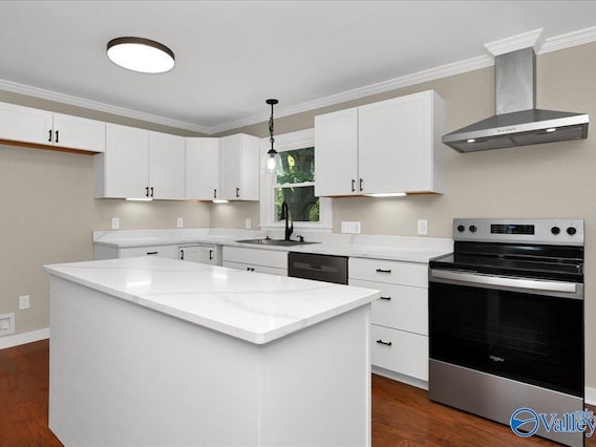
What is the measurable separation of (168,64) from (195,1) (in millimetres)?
599

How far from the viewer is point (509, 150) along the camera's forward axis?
2.76m

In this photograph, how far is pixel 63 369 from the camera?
1.91m

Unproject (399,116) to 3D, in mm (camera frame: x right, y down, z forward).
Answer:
(790, -834, 2944)

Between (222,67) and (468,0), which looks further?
(222,67)

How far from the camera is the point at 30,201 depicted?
3460 mm

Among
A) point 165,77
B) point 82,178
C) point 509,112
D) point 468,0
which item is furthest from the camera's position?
point 82,178

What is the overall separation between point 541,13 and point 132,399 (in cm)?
298

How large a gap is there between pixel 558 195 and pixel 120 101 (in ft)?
13.2

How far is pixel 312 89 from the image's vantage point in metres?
3.53

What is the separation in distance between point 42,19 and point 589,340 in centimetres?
402

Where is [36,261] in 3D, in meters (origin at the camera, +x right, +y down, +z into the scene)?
(-2.54, 0.37, 3.50)

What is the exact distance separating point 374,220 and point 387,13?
1.75m

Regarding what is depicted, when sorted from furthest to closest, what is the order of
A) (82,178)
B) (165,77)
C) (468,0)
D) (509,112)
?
1. (82,178)
2. (165,77)
3. (509,112)
4. (468,0)

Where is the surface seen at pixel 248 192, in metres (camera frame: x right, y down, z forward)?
(-0.59, -0.36, 4.34)

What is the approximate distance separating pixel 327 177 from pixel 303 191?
0.74 meters

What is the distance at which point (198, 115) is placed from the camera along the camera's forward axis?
446 cm

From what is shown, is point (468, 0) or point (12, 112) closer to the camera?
point (468, 0)

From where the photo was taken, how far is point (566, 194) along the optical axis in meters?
2.55

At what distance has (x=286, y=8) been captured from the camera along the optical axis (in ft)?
7.20

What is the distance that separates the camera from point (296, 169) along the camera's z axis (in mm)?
4147

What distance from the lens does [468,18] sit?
233cm

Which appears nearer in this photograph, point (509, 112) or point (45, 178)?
point (509, 112)
